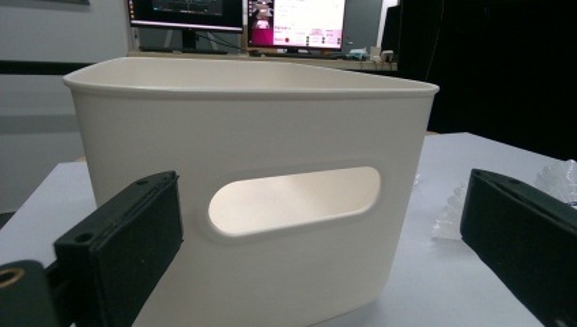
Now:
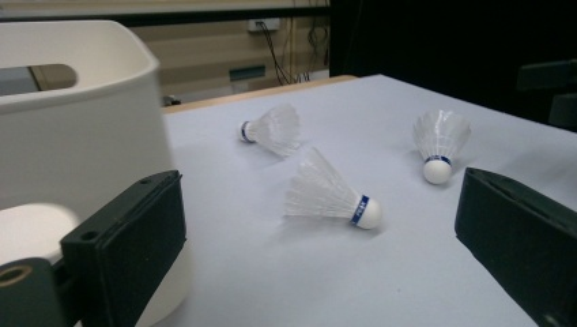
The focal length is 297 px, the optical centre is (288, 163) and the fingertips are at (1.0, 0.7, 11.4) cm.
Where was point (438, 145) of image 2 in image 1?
[574, 192]
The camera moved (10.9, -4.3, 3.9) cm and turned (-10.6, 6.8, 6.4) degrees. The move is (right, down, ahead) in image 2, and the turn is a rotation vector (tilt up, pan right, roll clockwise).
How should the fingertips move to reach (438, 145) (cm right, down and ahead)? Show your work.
In image 1: (574, 192)
Lens distortion: small
Without the rotation = (574, 192) rotated by (10.6, -6.8, -6.4) degrees = (513, 109)
Disparity in x = 513 − 438 = 75 px
Pixels from centre = 513 − 288 = 225 px
Depth = (focal length × move right − pixels from centre × move ahead) ÷ disparity = (297 × 10.9 − 225 × 3.9) ÷ 75 = (3237.3 − 877.5) ÷ 75 = 2359.8 ÷ 75 = 31.5 cm
Right of the camera = (x − centre x) × depth ÷ focal length = (438 − 288) × 31.5 ÷ 297 = 15.9 cm
Down from the camera = (y − centre y) × depth ÷ focal length = (145 − 163) × 31.5 ÷ 297 = -1.9 cm
Offset = (right, down, depth) − fingertips = (15.9, -1.9, 31.5) − (1.0, 0.7, 11.4) = (14.9, -2.6, 20.1) cm
Is that point where the fingertips would close? no
